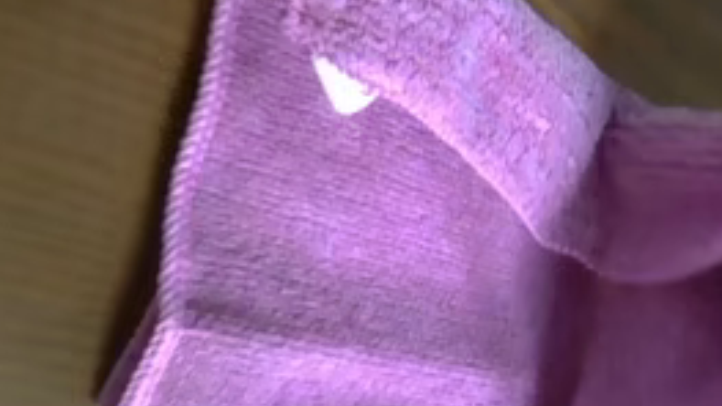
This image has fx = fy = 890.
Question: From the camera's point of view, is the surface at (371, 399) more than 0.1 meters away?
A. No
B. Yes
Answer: B

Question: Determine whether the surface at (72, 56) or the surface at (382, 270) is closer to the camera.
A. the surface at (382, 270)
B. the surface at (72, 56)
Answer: B

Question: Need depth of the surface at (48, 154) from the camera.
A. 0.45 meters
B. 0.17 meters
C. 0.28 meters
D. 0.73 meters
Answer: B

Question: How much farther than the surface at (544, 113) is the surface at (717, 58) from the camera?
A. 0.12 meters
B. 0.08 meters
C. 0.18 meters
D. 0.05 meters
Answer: B

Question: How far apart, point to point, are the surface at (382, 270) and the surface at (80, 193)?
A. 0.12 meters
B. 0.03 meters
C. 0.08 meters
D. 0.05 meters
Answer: C

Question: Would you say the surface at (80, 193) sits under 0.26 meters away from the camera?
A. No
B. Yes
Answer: B

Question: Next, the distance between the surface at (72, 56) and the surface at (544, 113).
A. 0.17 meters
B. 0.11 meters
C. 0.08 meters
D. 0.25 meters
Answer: B

